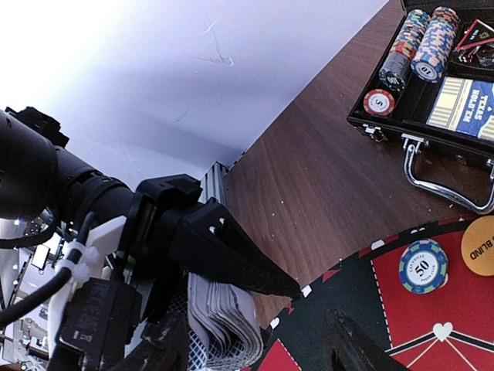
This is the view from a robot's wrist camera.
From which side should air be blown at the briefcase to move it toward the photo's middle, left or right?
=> Right
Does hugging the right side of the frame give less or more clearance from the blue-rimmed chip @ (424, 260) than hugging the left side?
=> Less
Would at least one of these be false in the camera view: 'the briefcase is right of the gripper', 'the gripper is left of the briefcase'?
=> No
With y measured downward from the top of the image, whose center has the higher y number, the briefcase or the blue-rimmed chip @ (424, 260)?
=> The blue-rimmed chip
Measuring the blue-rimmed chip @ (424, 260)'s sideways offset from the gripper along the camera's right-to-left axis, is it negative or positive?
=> Negative
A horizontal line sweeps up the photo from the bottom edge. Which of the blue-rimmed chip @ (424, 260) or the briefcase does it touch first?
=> The blue-rimmed chip
